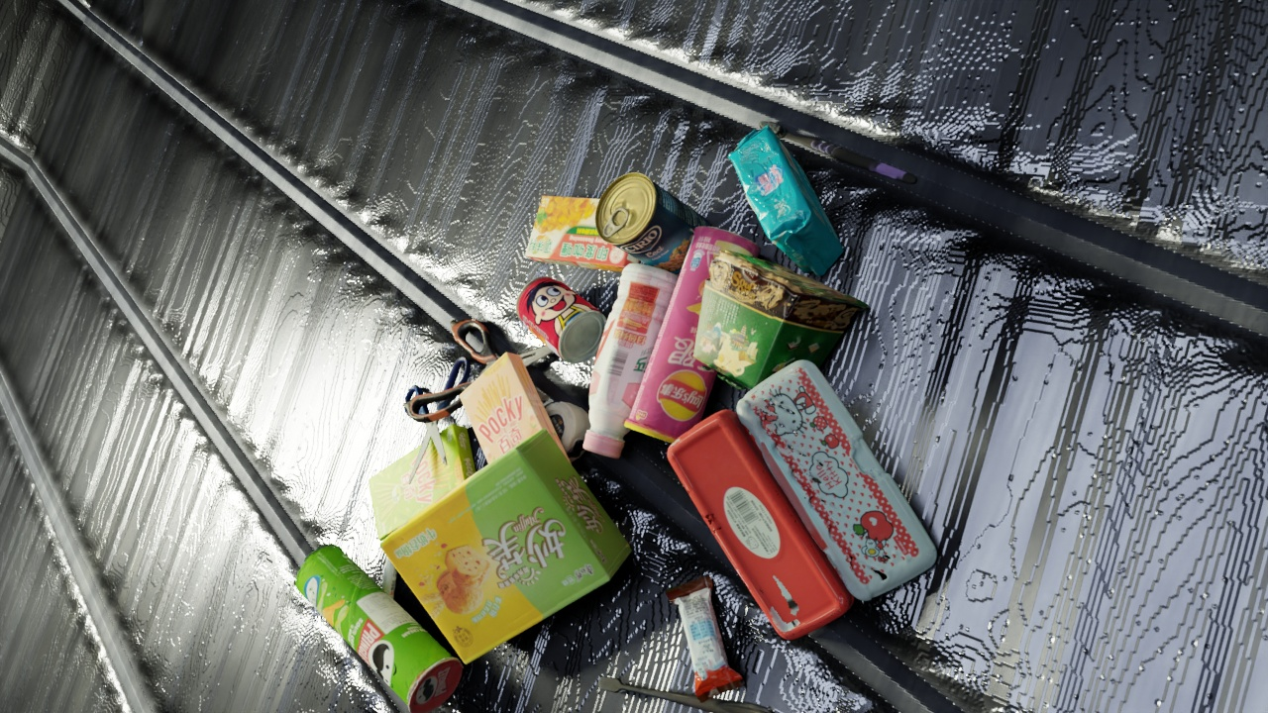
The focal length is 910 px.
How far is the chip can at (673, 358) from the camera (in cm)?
89.2
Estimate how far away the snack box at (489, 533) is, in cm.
92.3
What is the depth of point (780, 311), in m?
0.78
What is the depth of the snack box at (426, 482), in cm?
110.2
